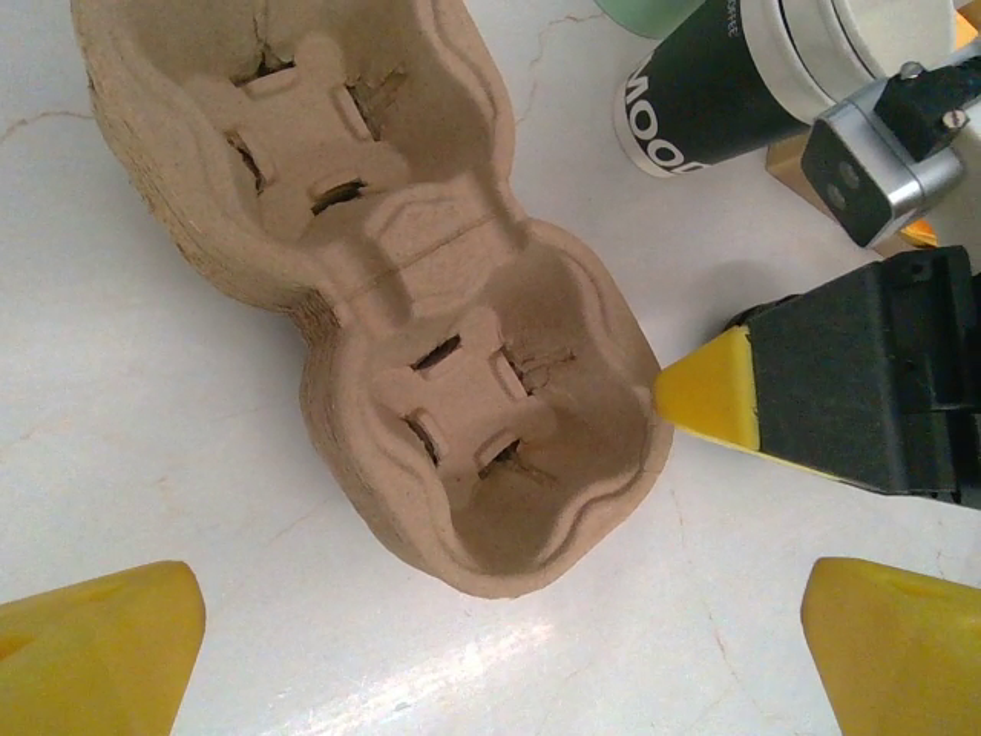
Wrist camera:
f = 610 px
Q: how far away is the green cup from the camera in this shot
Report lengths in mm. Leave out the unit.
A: 337
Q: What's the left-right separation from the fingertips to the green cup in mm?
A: right: 88
